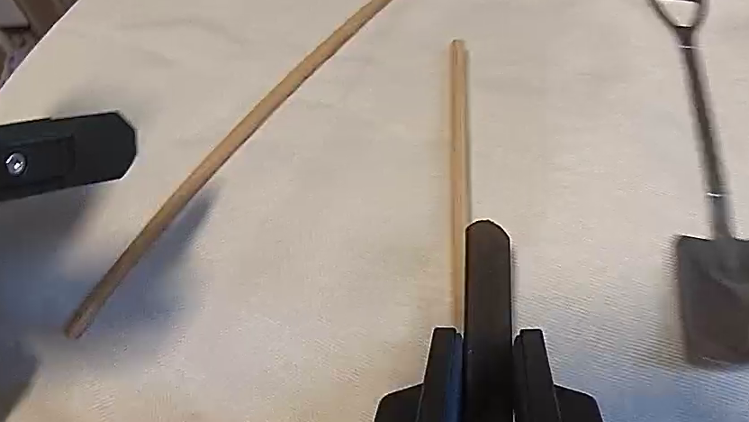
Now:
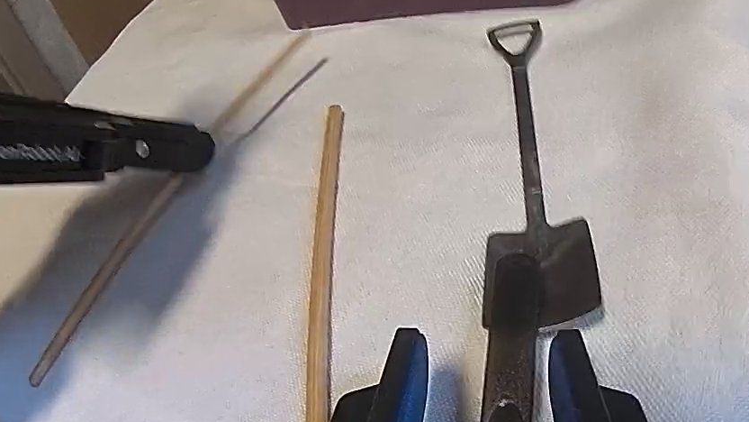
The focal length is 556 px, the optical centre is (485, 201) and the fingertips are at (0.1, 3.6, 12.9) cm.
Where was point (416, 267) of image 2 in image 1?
[576, 252]
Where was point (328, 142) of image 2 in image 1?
[454, 83]
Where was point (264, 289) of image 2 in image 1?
[373, 246]
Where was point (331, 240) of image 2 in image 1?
[465, 203]
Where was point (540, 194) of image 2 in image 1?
[723, 199]
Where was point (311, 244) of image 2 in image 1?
[439, 204]
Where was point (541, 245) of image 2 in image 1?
[730, 259]
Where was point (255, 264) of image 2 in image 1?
[361, 217]
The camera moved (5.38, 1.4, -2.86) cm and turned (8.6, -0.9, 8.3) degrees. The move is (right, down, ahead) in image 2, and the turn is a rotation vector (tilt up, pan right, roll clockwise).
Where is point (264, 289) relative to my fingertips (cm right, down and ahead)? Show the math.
Same point in image 1: (373, 246)
Lens distortion: too large to triangulate
Depth by eye ≈ 17.6 cm
Right of the camera ≈ -7.5 cm
Down from the camera ≈ 3.0 cm
From the fingertips = (right, down, depth) − fingertips = (-7.5, 3.0, 17.6) − (0.1, 3.6, 12.9) = (-7.6, -0.6, 4.7) cm
If I closed now, would that point be between the fingertips? no
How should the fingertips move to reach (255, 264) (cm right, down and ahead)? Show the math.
Same point in image 1: (361, 217)
Lens distortion: too large to triangulate
Depth by eye ≈ 18.4 cm
Right of the camera ≈ -8.1 cm
Down from the camera ≈ 2.2 cm
From the fingertips = (right, down, depth) − fingertips = (-8.1, 2.2, 18.4) − (0.1, 3.6, 12.9) = (-8.2, -1.4, 5.5) cm
If I closed now, would that point be between the fingertips? no
